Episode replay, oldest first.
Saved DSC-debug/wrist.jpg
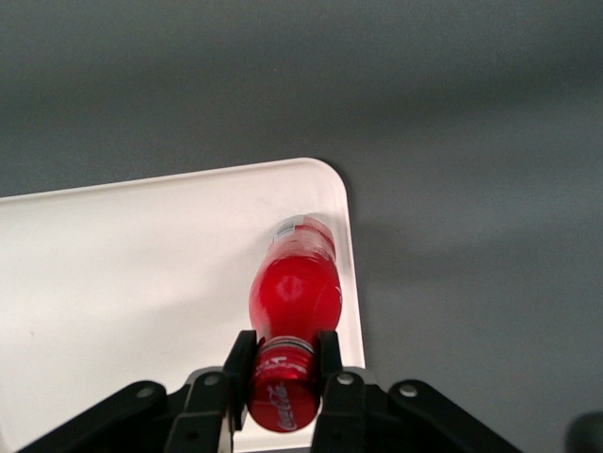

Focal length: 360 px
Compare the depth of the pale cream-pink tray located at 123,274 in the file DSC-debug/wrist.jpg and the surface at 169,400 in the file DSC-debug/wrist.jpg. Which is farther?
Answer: the pale cream-pink tray located at 123,274 in the file DSC-debug/wrist.jpg
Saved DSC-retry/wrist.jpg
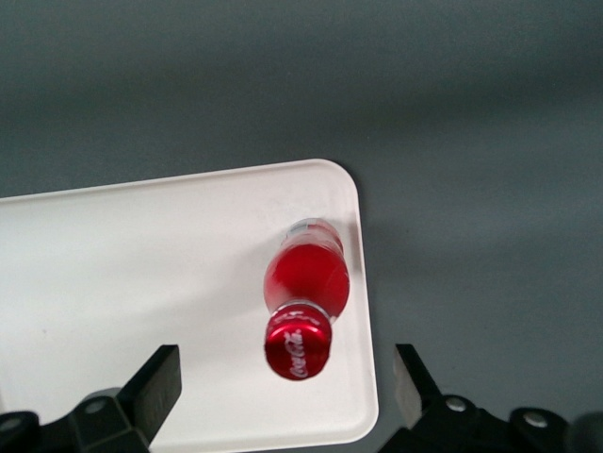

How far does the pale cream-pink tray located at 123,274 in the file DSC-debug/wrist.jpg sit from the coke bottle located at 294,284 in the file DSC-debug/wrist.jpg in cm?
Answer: 21.1 centimetres
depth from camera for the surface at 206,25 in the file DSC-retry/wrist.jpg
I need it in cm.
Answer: 29.6 centimetres
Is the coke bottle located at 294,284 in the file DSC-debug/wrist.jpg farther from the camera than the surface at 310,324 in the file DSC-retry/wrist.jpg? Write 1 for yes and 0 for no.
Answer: 1
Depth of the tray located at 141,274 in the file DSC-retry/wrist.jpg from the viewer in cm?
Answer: 32.7 centimetres
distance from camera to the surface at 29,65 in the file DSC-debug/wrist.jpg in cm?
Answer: 29.5 centimetres
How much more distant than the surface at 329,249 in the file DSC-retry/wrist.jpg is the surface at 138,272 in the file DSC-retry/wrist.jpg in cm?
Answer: 9.5 centimetres
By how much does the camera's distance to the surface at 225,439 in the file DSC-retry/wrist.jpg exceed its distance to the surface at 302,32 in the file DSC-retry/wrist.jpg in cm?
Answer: 5.4 centimetres
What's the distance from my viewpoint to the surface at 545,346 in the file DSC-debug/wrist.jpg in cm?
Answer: 32.8 centimetres
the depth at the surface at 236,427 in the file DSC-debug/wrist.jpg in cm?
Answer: 11.9 centimetres
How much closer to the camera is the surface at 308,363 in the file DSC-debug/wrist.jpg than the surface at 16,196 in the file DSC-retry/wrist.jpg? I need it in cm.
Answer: 18.9 centimetres
